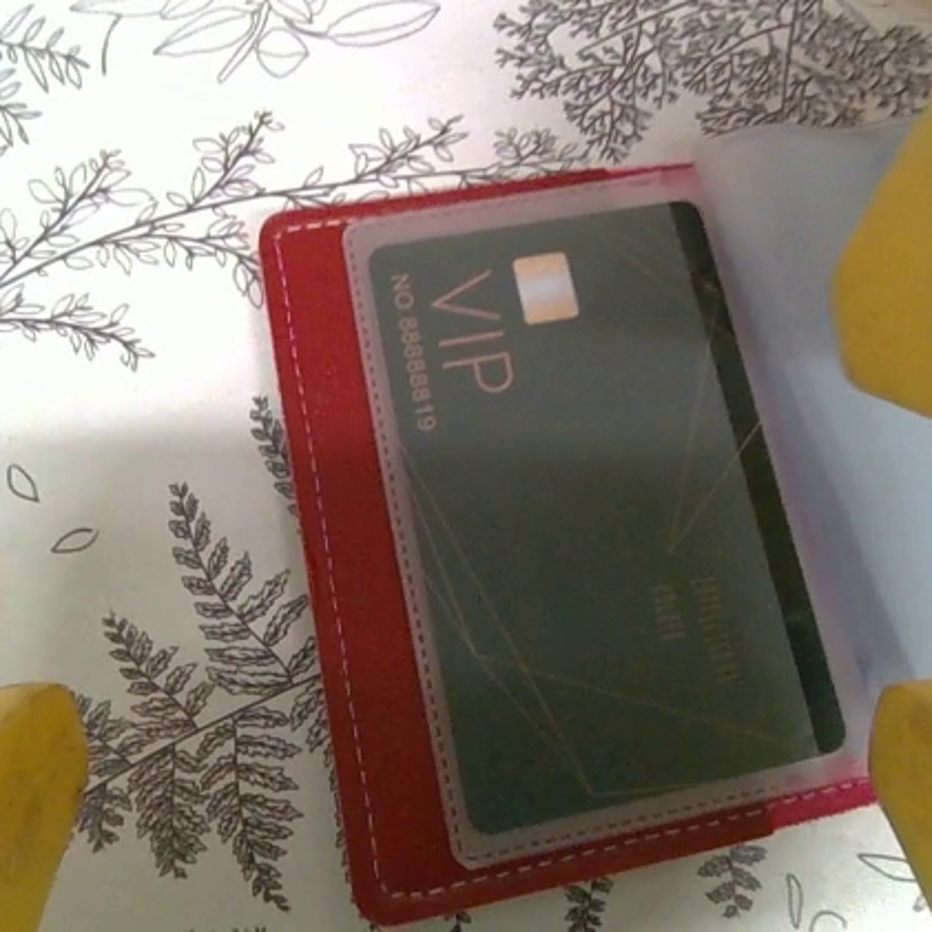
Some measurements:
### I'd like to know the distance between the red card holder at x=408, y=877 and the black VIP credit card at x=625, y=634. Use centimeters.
4 cm

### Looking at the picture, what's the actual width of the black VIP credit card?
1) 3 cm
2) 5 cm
2

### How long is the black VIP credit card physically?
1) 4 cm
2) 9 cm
2

